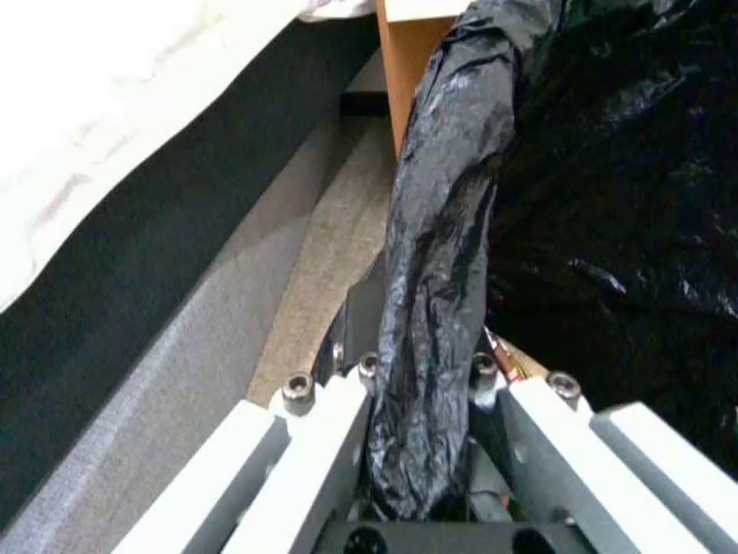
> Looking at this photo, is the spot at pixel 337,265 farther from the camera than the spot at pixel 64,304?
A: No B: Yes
B
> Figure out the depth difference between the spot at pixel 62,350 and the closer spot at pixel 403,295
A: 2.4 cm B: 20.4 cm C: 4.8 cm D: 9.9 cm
B
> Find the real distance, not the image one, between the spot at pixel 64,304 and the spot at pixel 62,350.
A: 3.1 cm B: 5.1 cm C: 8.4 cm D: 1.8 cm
A
